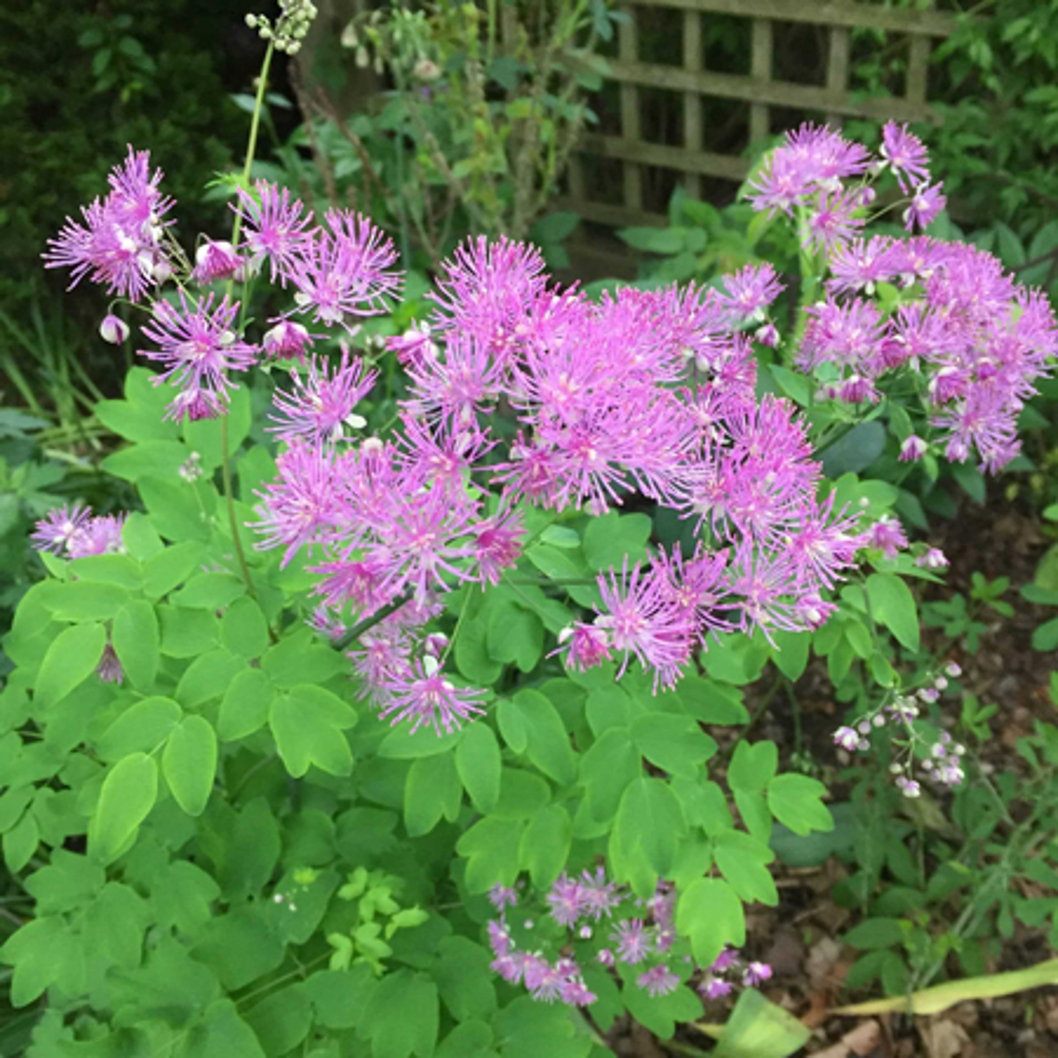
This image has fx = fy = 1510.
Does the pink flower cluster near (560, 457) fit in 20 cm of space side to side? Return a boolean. True
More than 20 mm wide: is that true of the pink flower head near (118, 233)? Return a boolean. True
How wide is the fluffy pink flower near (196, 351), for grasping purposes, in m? Maybe 0.033 m.
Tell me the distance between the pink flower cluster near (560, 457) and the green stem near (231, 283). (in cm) About 11.2 cm, straight-line.
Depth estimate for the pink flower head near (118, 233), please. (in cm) 40.7 cm or so.
